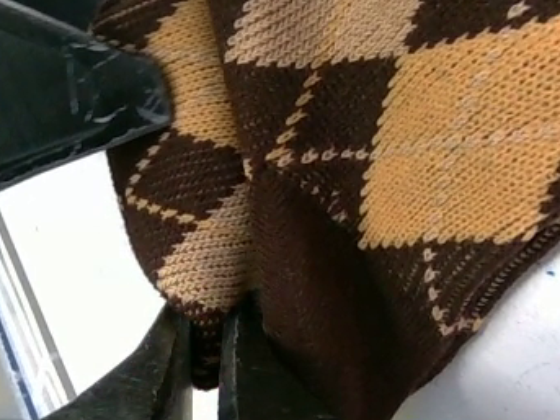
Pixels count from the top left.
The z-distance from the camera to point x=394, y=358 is 11.9 centimetres.
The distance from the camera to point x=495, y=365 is 11.3 centimetres.
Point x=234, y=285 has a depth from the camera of 12.5 centimetres.
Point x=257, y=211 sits 11.9 centimetres from the camera.
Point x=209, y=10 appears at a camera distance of 11.8 centimetres.
